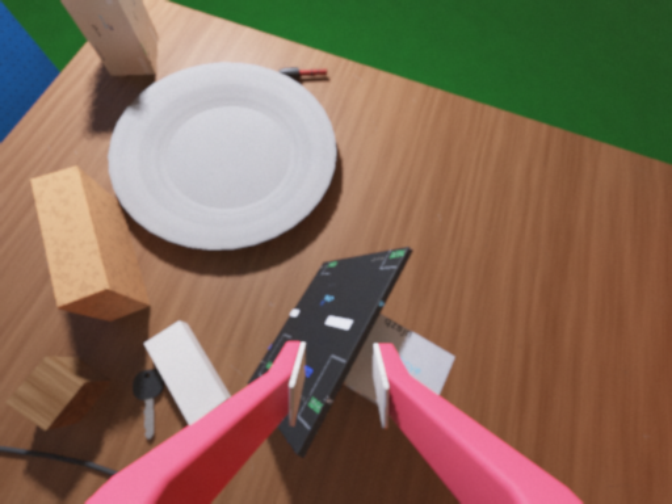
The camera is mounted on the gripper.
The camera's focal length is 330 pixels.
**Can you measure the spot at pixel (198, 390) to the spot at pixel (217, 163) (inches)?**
7.7

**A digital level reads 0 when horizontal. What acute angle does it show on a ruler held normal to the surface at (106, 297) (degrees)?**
1

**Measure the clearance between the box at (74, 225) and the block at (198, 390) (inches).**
1.1

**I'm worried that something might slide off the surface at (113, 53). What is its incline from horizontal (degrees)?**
90

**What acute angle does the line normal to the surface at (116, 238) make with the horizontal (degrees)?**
0

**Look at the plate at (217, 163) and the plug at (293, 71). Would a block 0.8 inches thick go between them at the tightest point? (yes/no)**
no

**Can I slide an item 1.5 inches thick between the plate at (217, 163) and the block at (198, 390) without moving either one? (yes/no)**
yes

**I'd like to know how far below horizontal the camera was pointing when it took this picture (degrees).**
70

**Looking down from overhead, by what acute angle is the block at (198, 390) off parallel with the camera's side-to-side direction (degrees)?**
54

